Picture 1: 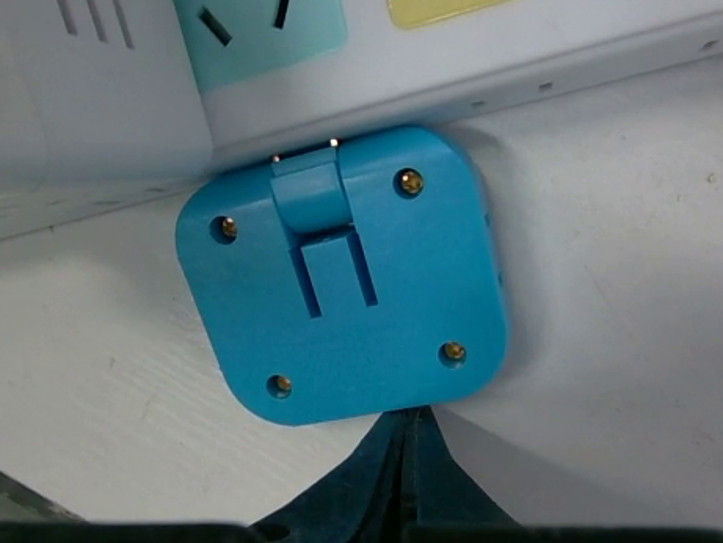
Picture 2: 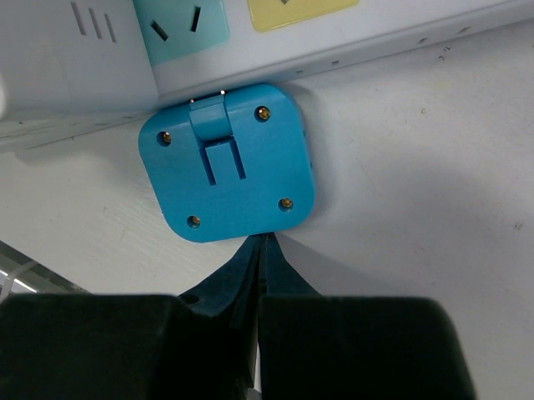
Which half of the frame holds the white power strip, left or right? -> Left.
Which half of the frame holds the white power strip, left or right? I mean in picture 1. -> Left.
